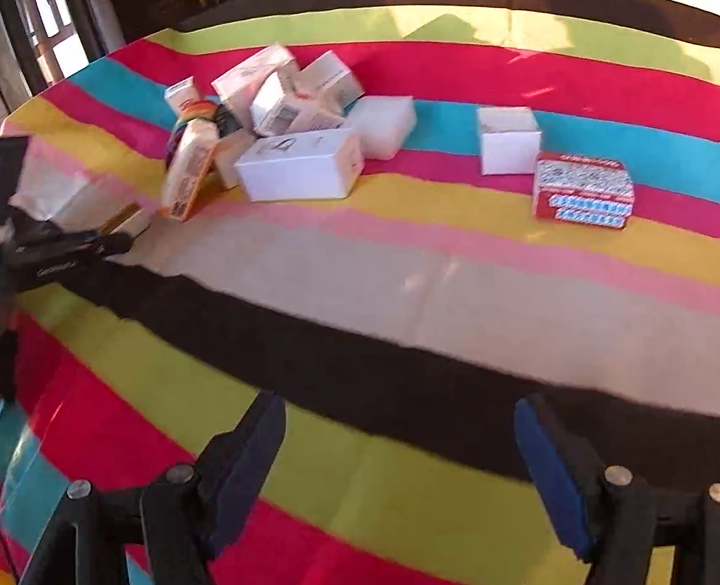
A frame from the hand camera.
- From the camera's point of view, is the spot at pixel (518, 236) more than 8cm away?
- yes
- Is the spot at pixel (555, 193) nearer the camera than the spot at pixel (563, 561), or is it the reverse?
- the spot at pixel (563, 561)
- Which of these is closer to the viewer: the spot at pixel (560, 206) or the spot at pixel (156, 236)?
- the spot at pixel (560, 206)
